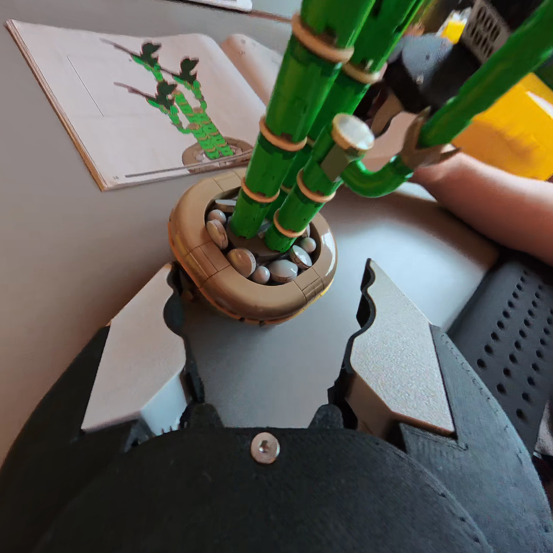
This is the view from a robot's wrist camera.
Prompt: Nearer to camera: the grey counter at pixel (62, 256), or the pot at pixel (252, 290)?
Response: the pot

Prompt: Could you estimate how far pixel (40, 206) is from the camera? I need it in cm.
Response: approx. 14.9 cm

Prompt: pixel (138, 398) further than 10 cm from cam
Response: no

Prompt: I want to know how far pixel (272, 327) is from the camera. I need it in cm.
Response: approx. 17.4 cm

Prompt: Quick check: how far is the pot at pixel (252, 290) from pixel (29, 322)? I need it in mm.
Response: approx. 118 mm

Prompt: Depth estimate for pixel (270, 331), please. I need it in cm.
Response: approx. 17.2 cm

